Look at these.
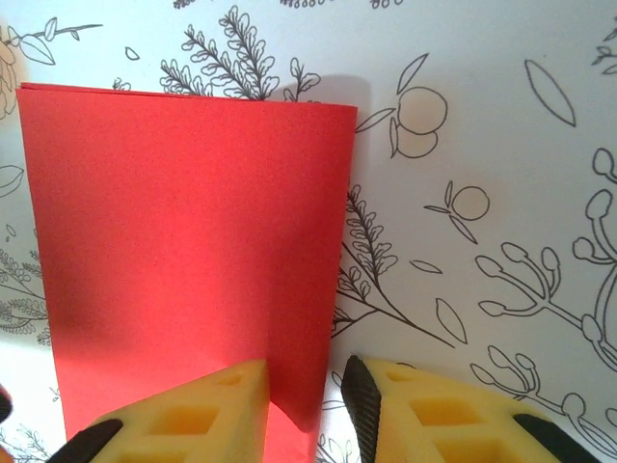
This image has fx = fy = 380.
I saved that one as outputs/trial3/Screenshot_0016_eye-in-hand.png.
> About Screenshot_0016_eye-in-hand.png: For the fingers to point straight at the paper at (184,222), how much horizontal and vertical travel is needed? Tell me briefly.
1.3 in left and 1.4 in up, roughly.
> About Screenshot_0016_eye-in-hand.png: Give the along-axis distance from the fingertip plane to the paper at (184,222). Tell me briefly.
0.6 in.
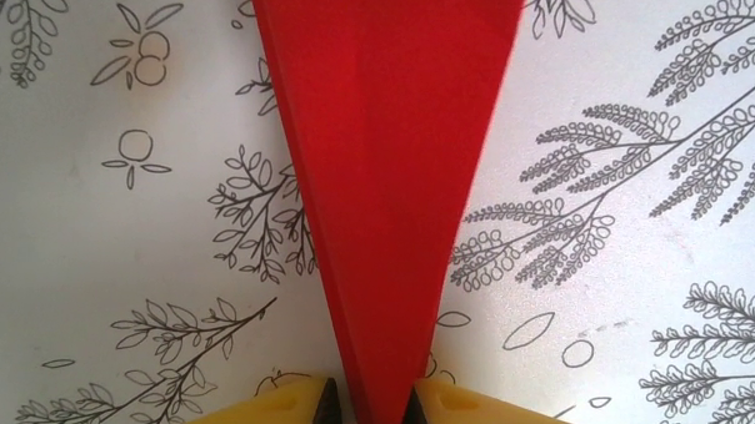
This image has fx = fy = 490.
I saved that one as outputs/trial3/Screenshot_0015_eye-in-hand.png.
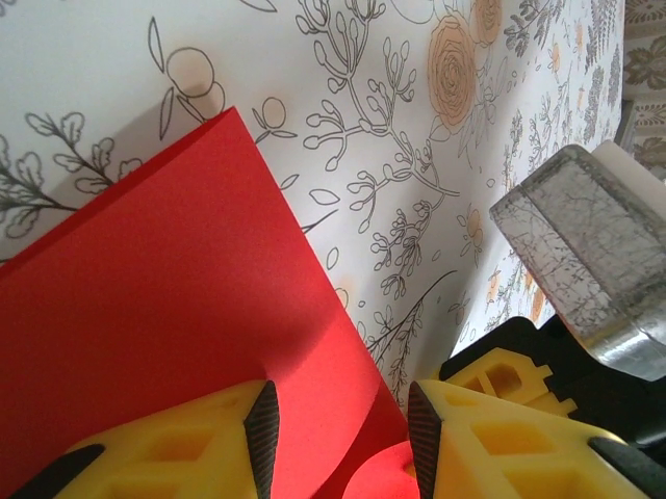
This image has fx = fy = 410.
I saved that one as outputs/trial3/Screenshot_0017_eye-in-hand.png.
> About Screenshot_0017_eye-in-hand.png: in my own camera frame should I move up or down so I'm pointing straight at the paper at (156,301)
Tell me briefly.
Shift up.
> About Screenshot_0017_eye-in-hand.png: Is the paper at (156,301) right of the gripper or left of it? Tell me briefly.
Left, judging by the image.
